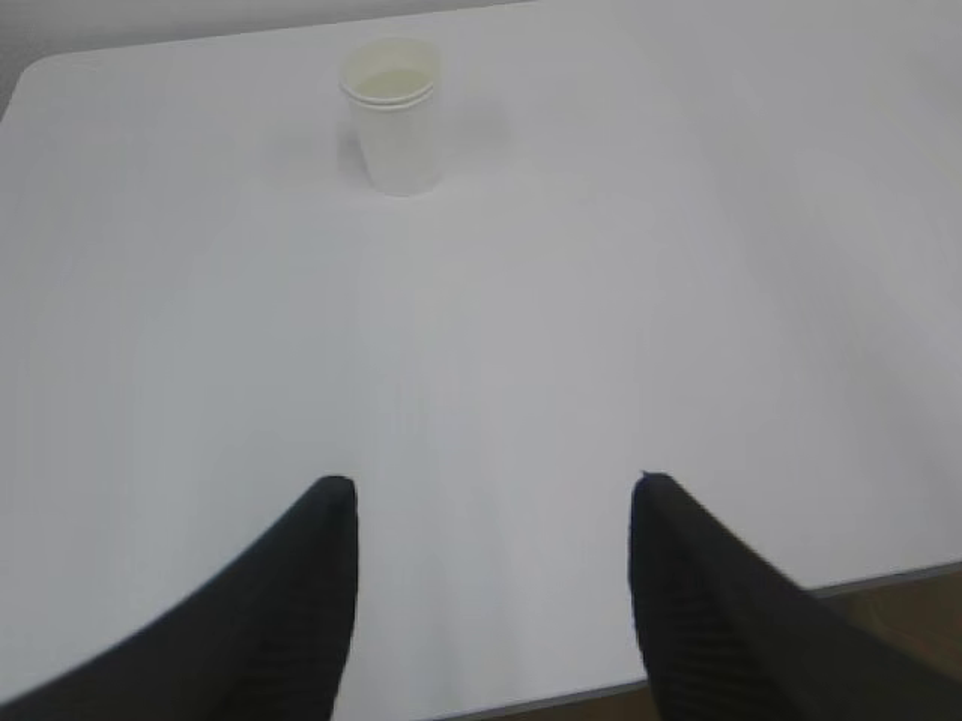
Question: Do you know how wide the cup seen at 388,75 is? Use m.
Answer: 0.052 m, roughly.

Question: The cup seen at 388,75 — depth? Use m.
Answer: I'd estimate 0.504 m.

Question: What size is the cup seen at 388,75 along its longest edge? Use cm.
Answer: That's around 10.4 cm.

